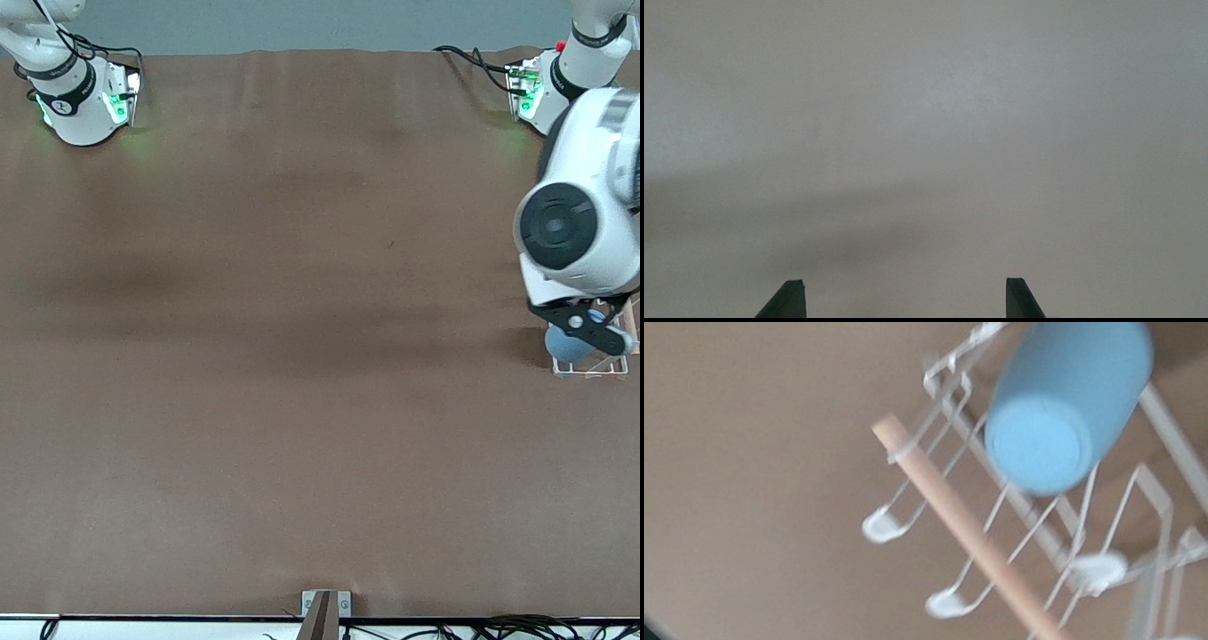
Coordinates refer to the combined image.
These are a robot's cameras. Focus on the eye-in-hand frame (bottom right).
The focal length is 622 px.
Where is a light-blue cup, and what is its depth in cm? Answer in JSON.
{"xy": [1070, 393], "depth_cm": 28.1}
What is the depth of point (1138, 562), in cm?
50.9
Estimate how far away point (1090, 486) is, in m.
0.474
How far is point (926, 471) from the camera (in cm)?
31.5
